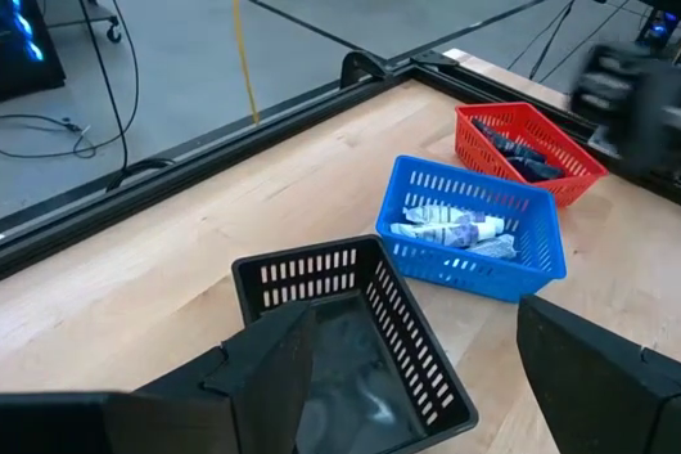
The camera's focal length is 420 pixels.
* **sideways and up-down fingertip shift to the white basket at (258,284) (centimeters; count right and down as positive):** no white basket in this image
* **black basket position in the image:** (347,347)
